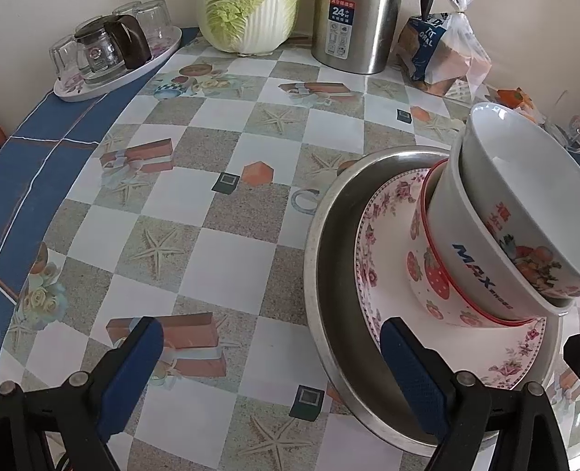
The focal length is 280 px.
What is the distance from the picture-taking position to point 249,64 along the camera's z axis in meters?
0.37

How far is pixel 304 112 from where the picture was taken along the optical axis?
31.5 cm

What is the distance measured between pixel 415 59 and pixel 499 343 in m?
0.39

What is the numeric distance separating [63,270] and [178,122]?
0.694 feet

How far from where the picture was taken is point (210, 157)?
0.903 feet

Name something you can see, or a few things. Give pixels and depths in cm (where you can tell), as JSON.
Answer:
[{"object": "strawberry bowl", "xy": [432, 289], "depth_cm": 14.2}, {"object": "bread bag", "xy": [446, 50], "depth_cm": 28.2}, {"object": "pink floral plate", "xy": [377, 257], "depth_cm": 19.1}, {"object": "steel plate", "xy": [319, 257], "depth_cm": 16.7}, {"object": "white bowl", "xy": [524, 211]}]

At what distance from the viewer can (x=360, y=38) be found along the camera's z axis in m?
0.32

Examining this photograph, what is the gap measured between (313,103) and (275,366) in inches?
11.59

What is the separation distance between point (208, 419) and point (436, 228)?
0.19 m

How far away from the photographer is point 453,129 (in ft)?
1.07

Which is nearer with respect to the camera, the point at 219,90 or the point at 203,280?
the point at 203,280

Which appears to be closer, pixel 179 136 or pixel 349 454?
pixel 349 454

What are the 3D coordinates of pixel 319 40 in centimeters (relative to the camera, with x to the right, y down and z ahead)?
(5.0, -30.0, 36.0)

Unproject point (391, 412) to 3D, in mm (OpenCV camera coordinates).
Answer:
(57, 95, 125)

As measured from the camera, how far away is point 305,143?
29.0 cm

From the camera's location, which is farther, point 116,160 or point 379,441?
point 116,160

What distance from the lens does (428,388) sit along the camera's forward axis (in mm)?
67

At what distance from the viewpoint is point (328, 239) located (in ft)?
0.57
